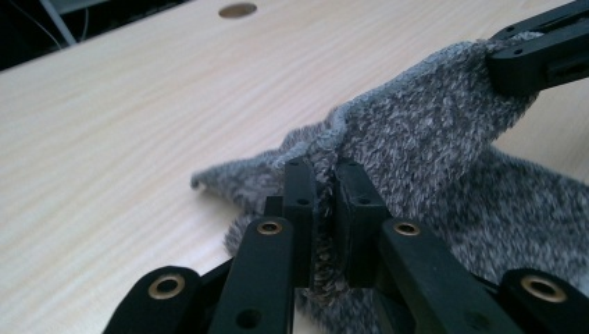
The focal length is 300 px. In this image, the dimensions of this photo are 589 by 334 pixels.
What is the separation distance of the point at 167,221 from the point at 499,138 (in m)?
0.22

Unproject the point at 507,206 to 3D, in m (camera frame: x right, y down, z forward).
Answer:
(0.107, 0.020, 0.151)

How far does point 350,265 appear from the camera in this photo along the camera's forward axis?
0.254 ft

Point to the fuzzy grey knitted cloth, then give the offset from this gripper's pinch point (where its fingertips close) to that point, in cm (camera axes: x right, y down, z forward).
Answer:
(446, 159), offset (5.0, -1.1, 0.4)

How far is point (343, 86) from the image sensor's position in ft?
0.84

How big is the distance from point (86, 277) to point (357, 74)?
0.24 meters

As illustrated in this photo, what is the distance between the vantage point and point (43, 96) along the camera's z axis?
0.935 feet

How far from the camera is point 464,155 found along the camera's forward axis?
12.0cm

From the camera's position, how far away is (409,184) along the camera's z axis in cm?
11.3

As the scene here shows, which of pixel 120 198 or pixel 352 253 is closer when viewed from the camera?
pixel 352 253

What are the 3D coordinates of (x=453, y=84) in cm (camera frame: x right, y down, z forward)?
(6.2, -3.3, 11.8)

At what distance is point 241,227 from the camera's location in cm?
16.5

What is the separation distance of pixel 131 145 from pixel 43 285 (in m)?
0.10

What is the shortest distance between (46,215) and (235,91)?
161mm

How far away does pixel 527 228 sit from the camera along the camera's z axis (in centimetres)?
13.8

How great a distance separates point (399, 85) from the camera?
4.44 inches

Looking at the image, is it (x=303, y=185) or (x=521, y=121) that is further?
(x=521, y=121)

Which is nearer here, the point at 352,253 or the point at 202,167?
the point at 352,253
